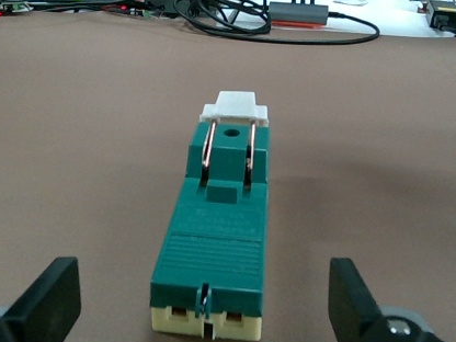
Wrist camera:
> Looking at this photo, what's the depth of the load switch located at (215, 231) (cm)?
18.4cm
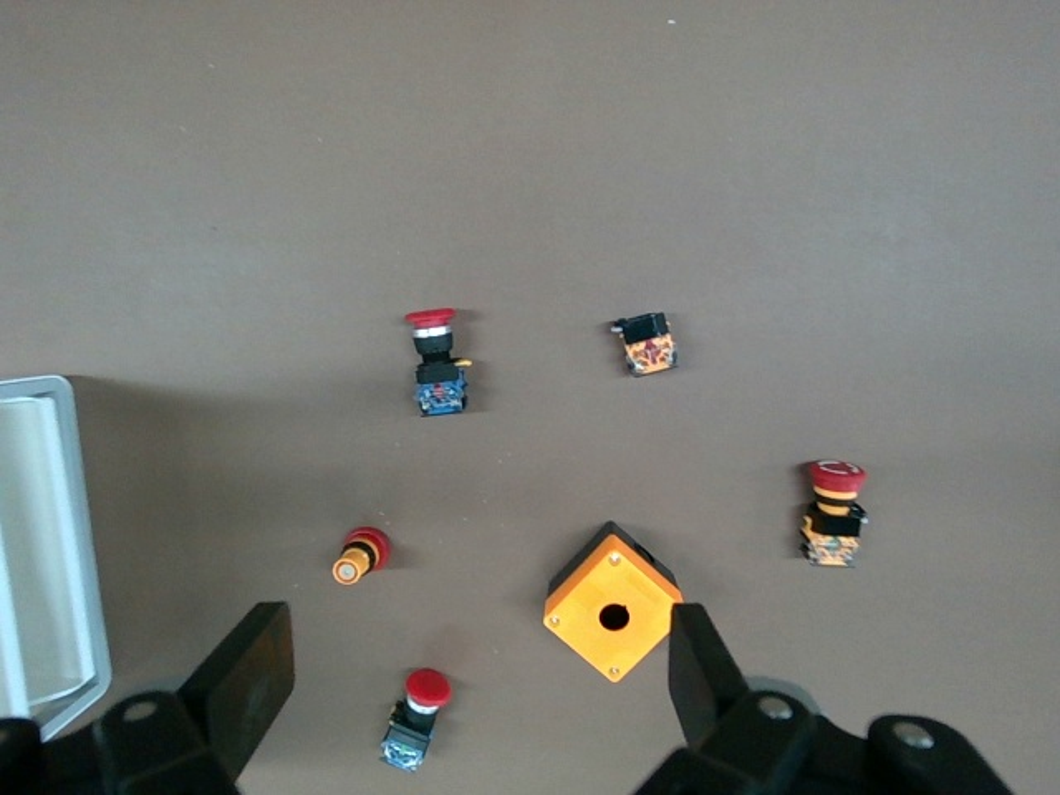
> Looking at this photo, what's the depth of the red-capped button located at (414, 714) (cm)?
52.1cm
